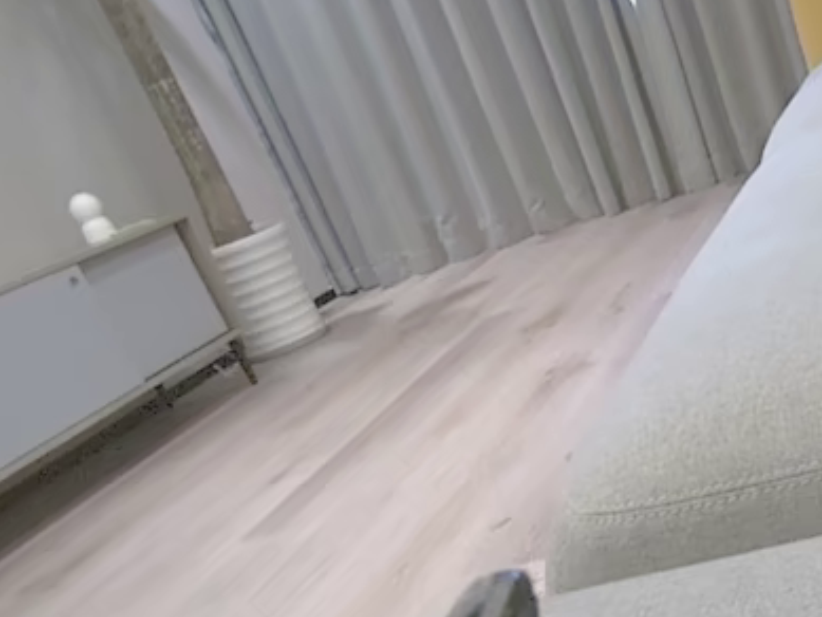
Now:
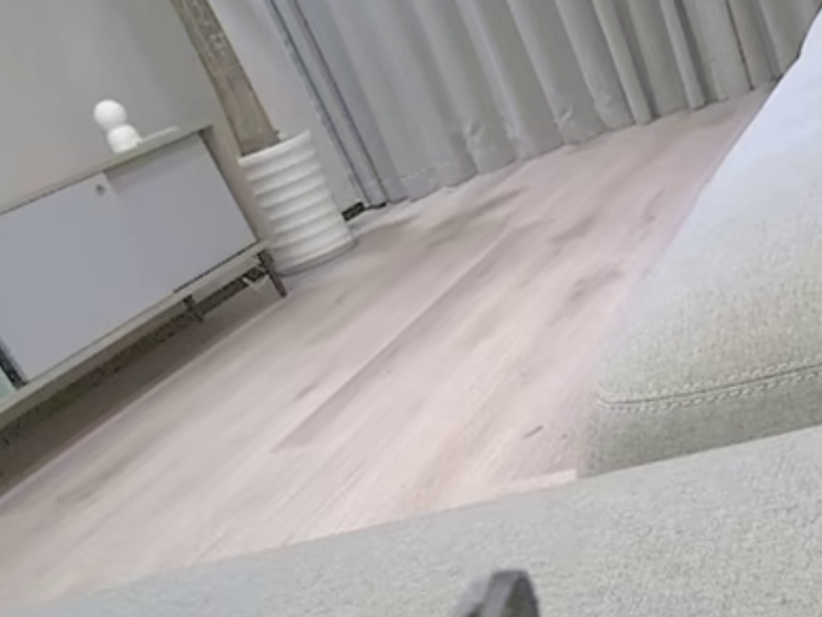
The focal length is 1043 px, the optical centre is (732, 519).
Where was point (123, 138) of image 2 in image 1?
[97, 230]
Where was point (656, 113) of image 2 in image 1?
[624, 204]
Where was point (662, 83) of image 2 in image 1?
[630, 176]
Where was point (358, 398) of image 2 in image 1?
[328, 487]
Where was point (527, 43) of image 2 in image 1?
[498, 138]
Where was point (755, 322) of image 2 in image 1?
[716, 438]
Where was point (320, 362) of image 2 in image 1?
[290, 450]
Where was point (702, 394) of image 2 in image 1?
[666, 506]
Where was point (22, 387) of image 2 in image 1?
out of view
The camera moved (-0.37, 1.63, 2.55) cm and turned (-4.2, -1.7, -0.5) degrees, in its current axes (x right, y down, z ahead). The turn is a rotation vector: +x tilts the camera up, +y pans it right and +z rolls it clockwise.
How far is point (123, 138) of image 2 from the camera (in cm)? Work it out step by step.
Match in image 1: (97, 230)
Lens distortion: small
With the camera's turn undone = (97, 230) rotated by (4.2, 1.7, 0.5) degrees = (127, 146)
Disparity in y = 146 - 138 = 8 px, too small to triangulate
Depth ≈ 272.3 cm
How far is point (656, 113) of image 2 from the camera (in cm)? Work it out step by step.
Match in image 1: (624, 204)
Lens distortion: small
With the camera's turn undone = (624, 204) rotated by (4.2, 1.7, 0.5) degrees = (656, 119)
Disparity in y = 119 - 113 = 6 px, too small to triangulate
Depth ≈ 352.8 cm
